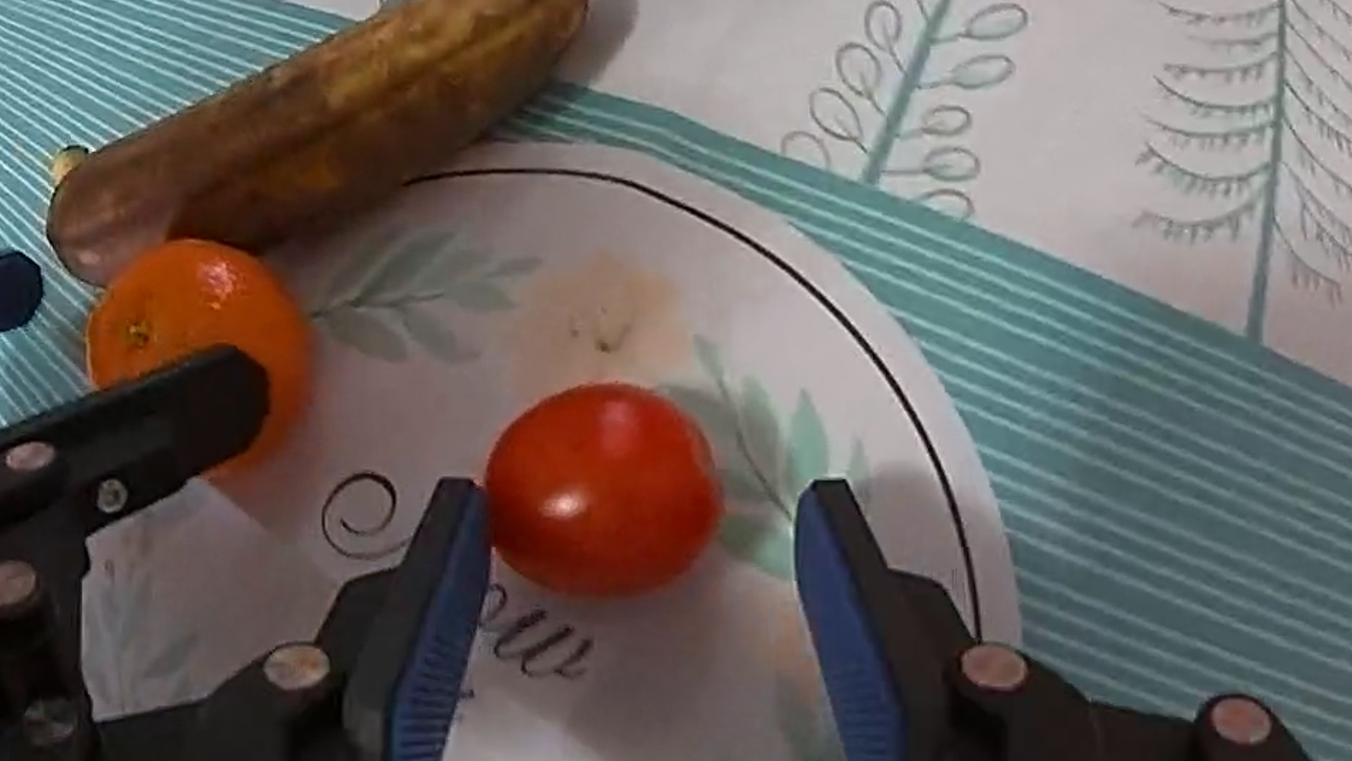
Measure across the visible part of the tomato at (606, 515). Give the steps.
Actual size ≈ 3.1 cm
Opposite edges: (585, 385), (619, 593)
Apparent size = √((619 - 585)² + (593 - 385)²) = 211 px
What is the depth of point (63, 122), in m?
0.22
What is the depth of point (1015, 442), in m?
0.13
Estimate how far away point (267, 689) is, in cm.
7.0
